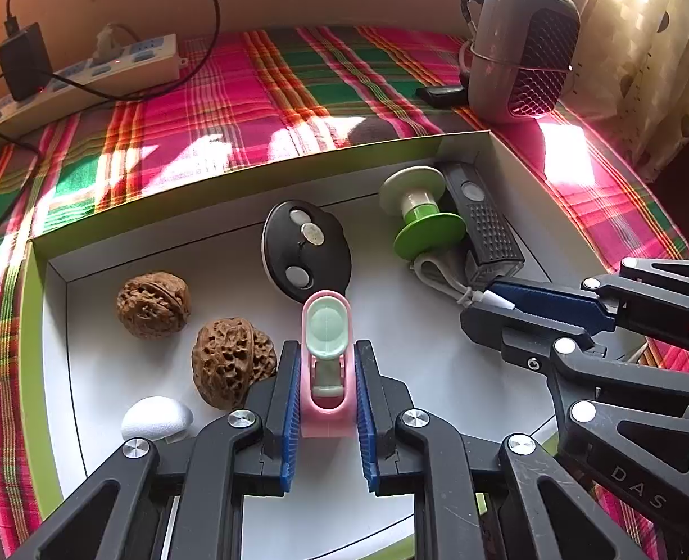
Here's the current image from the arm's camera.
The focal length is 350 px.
[request] Estimate the true distance between the black bar light @ (486, 225) and the green spool @ (424, 222). (Unit: m) Round it.
[reply] approx. 0.04 m
[request] depth of the black oval remote @ (306, 250)
(Unit: m) Round it.
[reply] approx. 0.13 m
[request] What is the direct line distance between the pink clip @ (326, 376) and the black oval remote @ (306, 250)? (Unit: m) Round it.
[reply] approx. 0.05 m
[request] quick q: the green spool @ (424, 222) under 0.08 m from the cam? Write 1 for yes and 0 for no.
[reply] 0
[request] How far is the black bar light @ (486, 225) from me, looking through this camera? (Unit: m) Round it.
[reply] approx. 0.15 m
[request] How much further from the lens than the pink clip @ (326, 376) is the point at (424, 46)? (Unit: m) Round it.
[reply] approx. 0.24 m
